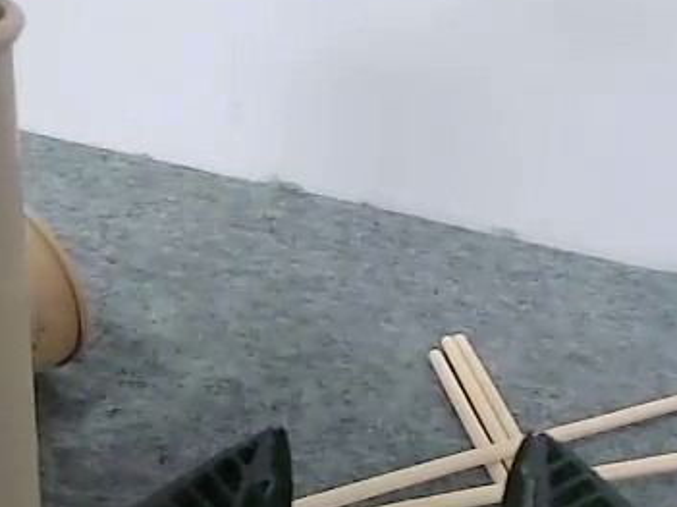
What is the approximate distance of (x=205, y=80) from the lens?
1.542 feet

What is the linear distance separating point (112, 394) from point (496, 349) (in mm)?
157

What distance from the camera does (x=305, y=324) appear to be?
14.43 inches

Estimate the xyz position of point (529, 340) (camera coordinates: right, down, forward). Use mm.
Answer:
(82, 37, 375)

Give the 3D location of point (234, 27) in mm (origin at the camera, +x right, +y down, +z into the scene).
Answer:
(-54, -116, 452)

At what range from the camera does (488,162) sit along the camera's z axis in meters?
0.46

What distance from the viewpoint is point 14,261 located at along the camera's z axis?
0.551 ft

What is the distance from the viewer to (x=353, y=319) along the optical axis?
0.37 metres

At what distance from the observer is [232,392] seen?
1.058 ft

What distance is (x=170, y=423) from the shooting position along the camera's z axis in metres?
0.30

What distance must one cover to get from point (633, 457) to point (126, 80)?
32.4 cm

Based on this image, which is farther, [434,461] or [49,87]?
[49,87]

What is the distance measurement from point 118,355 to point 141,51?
20.3 centimetres

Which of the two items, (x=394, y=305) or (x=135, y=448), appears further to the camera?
(x=394, y=305)

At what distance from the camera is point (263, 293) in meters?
0.38

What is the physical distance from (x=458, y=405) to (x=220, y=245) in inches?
5.68

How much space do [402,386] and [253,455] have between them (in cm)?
21.6

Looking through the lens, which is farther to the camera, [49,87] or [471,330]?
[49,87]

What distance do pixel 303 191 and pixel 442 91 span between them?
8.9 cm

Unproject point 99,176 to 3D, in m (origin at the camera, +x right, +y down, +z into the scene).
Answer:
(-0.124, -0.040, 0.454)

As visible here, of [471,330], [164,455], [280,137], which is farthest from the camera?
[280,137]

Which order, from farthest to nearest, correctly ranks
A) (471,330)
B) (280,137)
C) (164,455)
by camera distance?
(280,137) > (471,330) > (164,455)

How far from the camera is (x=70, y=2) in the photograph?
466 millimetres
